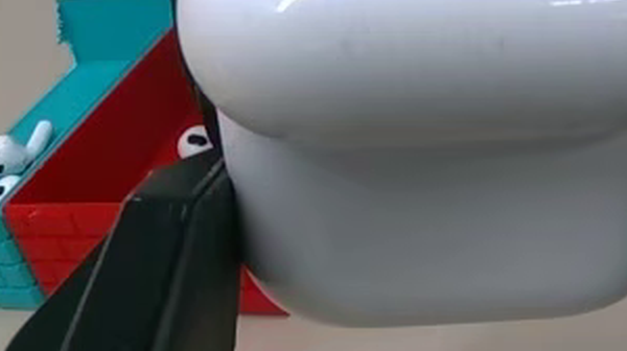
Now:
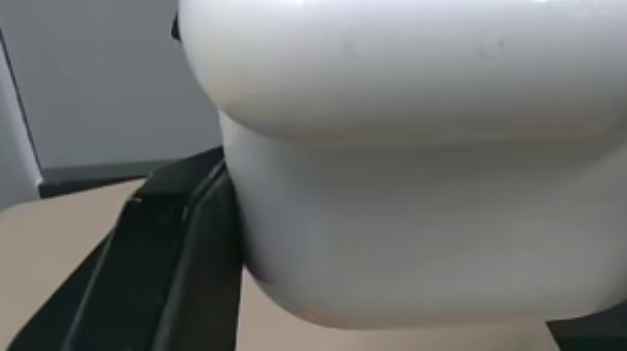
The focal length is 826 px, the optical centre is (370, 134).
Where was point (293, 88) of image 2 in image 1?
moved
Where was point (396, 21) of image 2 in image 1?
moved
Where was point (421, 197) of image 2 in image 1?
moved
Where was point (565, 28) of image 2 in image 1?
moved
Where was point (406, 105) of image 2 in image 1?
moved
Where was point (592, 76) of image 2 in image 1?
moved
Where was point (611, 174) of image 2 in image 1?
moved
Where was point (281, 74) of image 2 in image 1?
moved
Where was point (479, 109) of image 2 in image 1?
moved
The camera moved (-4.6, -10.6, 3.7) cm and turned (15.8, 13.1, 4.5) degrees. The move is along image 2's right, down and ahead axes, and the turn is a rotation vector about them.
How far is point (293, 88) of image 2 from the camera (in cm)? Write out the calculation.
Match in image 1: it moved, so can't triangulate
Estimated depth: about 7.2 cm
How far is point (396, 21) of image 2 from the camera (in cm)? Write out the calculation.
Match in image 1: it moved, so can't triangulate
Estimated depth: about 7.0 cm
